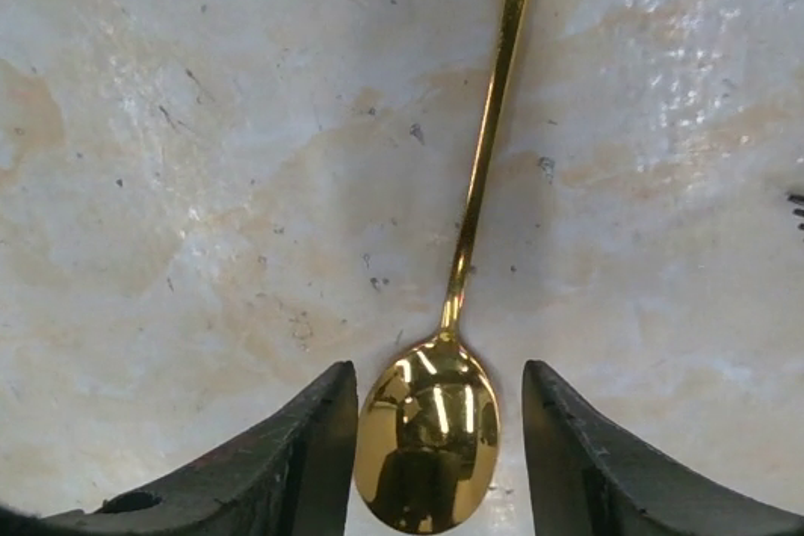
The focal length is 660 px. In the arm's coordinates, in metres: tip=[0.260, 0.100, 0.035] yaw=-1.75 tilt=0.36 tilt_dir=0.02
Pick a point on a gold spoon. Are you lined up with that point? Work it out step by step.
Gold spoon: at (426, 418)
Where the gripper would land: (448, 312)
Error right in the picture ≈ -0.004 m
Error up in the picture ≈ -0.026 m
Picture right, in the arm's axes = (cos(yaw), sin(yaw)) = (cos(-1.75), sin(-1.75)) = (-0.178, -0.984)
Picture up, in the arm's axes = (-sin(yaw), cos(yaw)) = (0.984, -0.178)
Move = error right · picture right + error up · picture up = -0.004 · (-0.178, -0.984) + (-0.026) · (0.984, -0.178) = (-0.025, 0.009) m
New position = tip + move = (0.260, 0.100) + (-0.025, 0.009) = (0.235, 0.109) m
Distance to move = √((-0.025)² + 0.009²) = 0.027 m
Lined up (within 0.02 m)? 0.027 ≥ 0.02, so no
